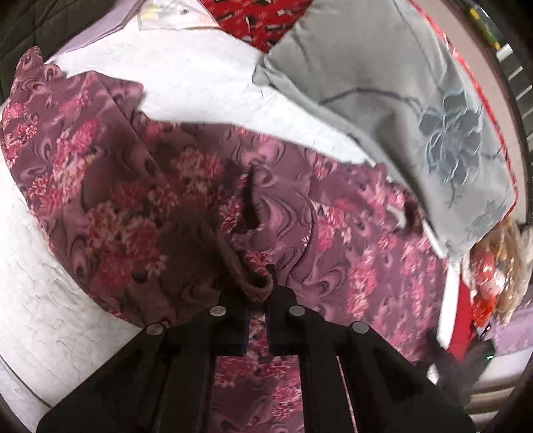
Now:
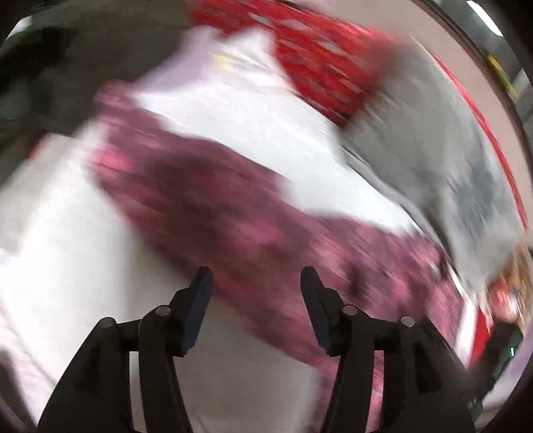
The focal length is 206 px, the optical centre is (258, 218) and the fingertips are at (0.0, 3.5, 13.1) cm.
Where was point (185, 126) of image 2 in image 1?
[81, 70]
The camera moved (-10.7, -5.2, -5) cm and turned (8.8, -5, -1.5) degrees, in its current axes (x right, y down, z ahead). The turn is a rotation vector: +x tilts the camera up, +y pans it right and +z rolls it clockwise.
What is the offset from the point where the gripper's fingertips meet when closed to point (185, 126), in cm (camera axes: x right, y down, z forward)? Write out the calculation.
Same point in image 1: (81, 70)
Lens distortion: too large to triangulate
Depth ≈ 21.1 cm
Right of the camera ≈ -8.5 cm
Down from the camera ≈ -10.8 cm
From the fingertips = (right, down, depth) - fingertips = (-8.5, -10.8, 21.1) - (0.0, 3.5, 13.1) = (-8.5, -14.3, 8.0) cm
Is that point where the fingertips would close? no
